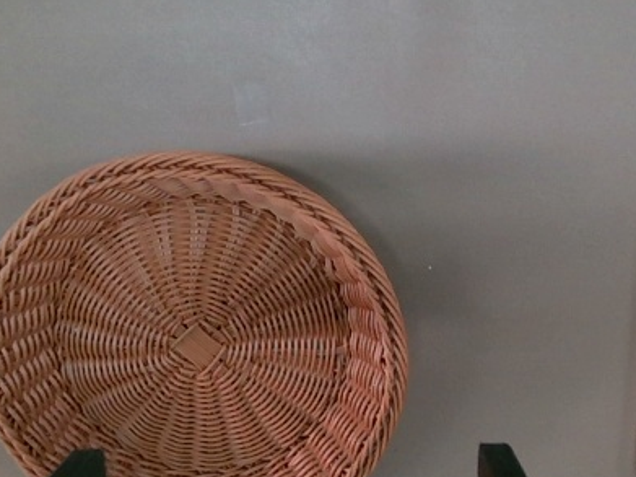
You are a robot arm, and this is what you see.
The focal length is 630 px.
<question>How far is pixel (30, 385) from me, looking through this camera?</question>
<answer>46.4 centimetres, roughly.</answer>
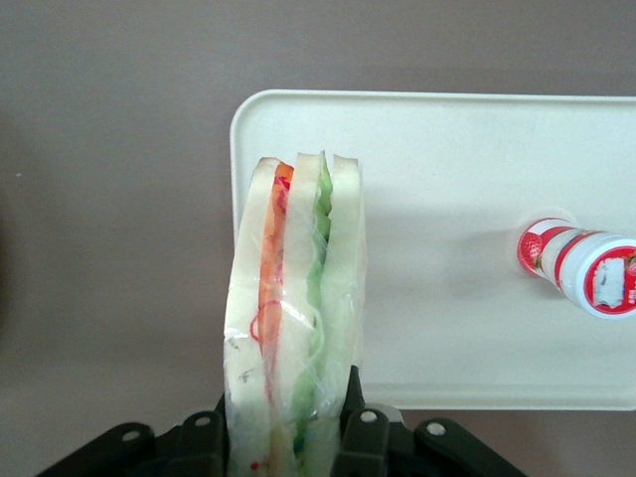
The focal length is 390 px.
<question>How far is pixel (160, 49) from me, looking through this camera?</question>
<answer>28.2 centimetres, roughly.</answer>
